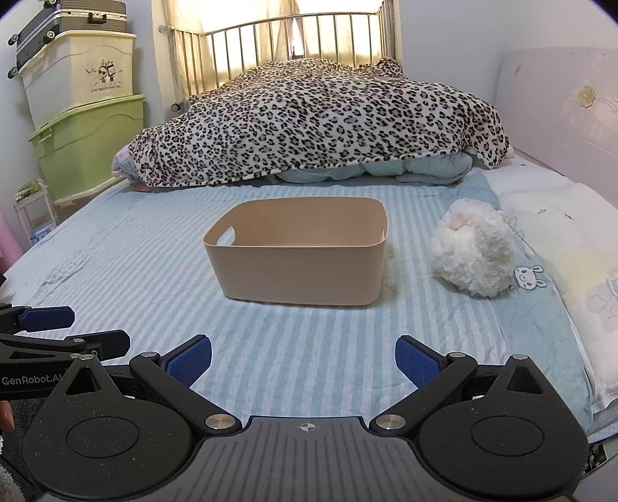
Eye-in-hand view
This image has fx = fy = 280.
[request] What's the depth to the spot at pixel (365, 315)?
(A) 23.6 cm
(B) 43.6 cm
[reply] (B) 43.6 cm
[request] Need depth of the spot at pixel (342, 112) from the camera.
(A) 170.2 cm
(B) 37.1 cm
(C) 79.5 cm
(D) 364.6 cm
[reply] (C) 79.5 cm
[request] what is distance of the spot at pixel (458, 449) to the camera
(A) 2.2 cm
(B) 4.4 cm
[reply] (B) 4.4 cm
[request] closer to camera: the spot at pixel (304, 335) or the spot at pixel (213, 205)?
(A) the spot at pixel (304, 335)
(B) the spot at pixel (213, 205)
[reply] (A) the spot at pixel (304, 335)
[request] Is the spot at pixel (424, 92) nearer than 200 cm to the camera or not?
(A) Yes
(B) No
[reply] (A) Yes
